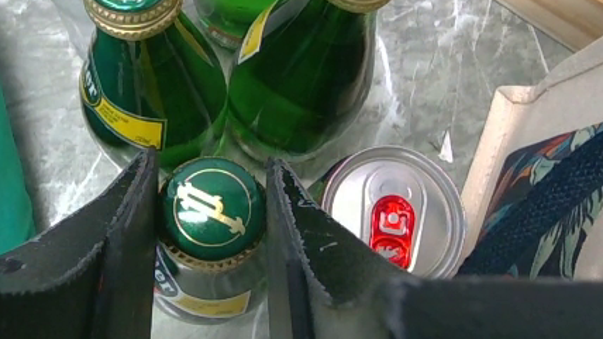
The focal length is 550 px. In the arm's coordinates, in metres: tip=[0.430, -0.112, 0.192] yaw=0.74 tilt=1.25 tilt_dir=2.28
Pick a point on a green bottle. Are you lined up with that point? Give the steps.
Green bottle: at (210, 218)
Going straight down, the gripper lands at: (218, 168)
Gap right in the picture ≈ -0.002 m
Gap up in the picture ≈ -0.016 m
Picture right, in the arm's axes = (cos(yaw), sin(yaw)) = (cos(0.74), sin(0.74)) = (0.738, 0.674)
Picture up, in the arm's axes = (-sin(yaw), cos(yaw)) = (-0.674, 0.738)
Move = gap right * picture right + gap up * picture up = -0.002 * (0.738, 0.674) + (-0.016) * (-0.674, 0.738) = (0.009, -0.013) m
New position = tip + move = (0.430, -0.112) + (0.009, -0.013) = (0.439, -0.125) m
Length of the move = sqrt(0.009^2 + (-0.013)^2) = 0.016 m
Lined up (within 0.02 m)? 0.016 < 0.02, so yes
